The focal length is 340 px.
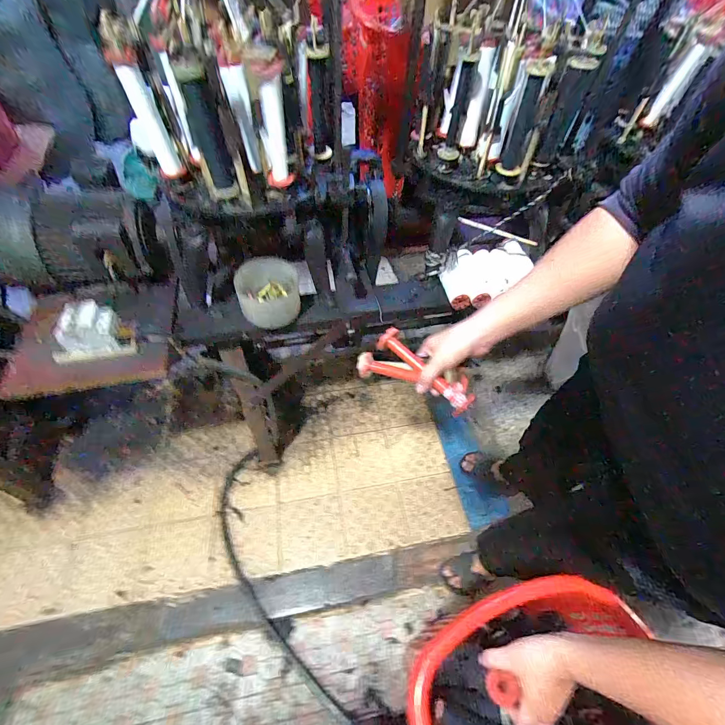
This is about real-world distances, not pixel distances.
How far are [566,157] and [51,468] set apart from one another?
1.622 metres

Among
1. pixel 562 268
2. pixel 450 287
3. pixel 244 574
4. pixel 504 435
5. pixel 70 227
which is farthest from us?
pixel 504 435

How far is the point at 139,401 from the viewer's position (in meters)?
1.274

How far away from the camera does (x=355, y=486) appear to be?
1.149m

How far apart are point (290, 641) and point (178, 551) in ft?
1.326

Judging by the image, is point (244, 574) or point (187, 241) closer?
point (187, 241)

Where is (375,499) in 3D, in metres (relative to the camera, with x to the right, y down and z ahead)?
(0.042, 0.450, 1.131)

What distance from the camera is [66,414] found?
1168mm

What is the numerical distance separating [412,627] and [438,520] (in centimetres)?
29.2

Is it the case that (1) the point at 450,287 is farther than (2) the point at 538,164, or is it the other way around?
(1) the point at 450,287

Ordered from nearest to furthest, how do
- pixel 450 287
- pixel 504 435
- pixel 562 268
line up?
pixel 562 268 → pixel 450 287 → pixel 504 435

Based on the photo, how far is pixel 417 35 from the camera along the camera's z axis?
0.715 metres

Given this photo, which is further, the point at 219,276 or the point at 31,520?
the point at 31,520

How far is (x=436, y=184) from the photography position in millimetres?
679

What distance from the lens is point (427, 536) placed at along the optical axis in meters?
1.077

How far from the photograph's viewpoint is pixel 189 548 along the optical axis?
101.5 centimetres

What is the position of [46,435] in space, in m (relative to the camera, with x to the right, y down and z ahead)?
(-1.031, 0.237, 1.124)

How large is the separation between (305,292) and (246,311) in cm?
13.2

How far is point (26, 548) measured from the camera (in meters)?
0.996

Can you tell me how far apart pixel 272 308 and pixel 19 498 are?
3.482 feet

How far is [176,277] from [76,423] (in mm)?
852

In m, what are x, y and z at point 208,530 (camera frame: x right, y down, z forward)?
(-0.467, 0.511, 1.046)

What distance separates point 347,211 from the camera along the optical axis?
64.9cm
